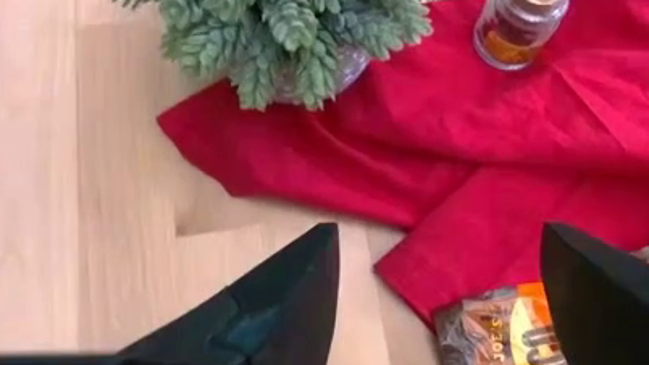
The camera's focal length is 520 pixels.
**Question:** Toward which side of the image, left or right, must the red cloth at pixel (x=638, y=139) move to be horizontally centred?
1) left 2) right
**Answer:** 1) left

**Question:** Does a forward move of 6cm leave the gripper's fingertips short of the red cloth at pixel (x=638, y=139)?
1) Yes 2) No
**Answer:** 1) Yes

